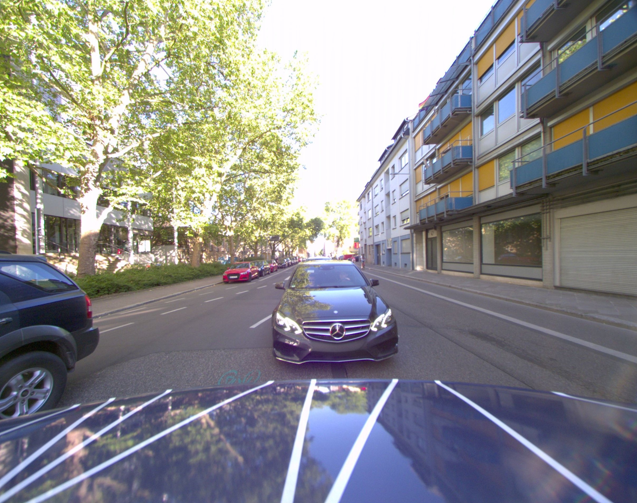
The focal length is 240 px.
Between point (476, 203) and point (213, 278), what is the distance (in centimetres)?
1909

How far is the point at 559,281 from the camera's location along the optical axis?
8838mm

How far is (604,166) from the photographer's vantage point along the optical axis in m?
6.30

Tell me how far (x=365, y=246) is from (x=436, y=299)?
35421 mm

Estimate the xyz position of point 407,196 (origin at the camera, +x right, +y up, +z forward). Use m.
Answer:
(8.28, 5.08, 22.84)

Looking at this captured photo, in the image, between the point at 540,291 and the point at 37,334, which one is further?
the point at 540,291

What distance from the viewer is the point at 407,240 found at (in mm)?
23460

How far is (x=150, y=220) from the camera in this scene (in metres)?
31.0

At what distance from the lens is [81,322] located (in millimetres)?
2824

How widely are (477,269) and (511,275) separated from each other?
2080mm

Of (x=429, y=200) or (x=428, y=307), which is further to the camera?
(x=429, y=200)

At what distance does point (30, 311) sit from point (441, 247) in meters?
18.6

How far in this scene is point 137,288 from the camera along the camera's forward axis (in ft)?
38.6

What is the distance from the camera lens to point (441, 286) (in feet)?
40.8

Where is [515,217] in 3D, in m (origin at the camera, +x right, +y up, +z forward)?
(8.59, 1.47, 10.76)

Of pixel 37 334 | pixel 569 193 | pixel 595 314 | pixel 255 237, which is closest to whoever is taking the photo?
pixel 37 334

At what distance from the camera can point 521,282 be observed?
10.5m

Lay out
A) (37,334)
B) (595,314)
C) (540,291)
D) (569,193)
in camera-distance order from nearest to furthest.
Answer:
1. (37,334)
2. (595,314)
3. (569,193)
4. (540,291)

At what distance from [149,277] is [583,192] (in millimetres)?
18680

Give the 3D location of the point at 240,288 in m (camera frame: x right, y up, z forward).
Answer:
(-4.44, -2.15, 13.58)

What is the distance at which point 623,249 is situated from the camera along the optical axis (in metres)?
7.06

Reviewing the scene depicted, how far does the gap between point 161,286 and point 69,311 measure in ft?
40.0
